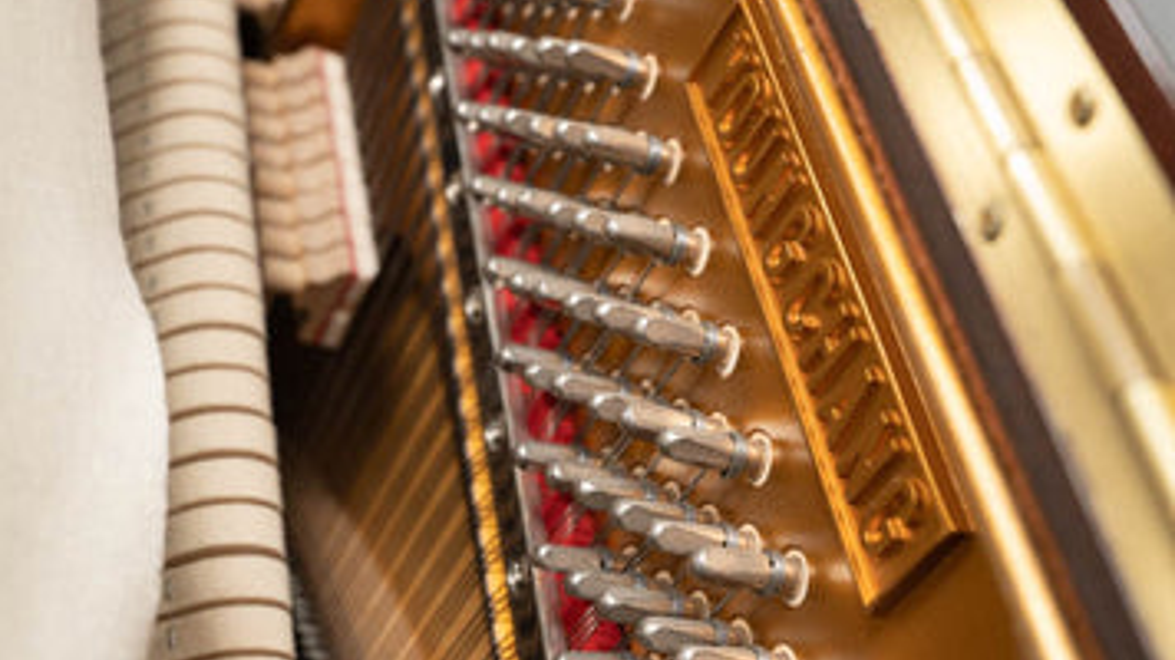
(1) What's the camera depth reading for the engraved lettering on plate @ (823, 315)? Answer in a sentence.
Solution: The distance between the camera and the engraved lettering on plate @ (823, 315) comes out to 29.9 inches.
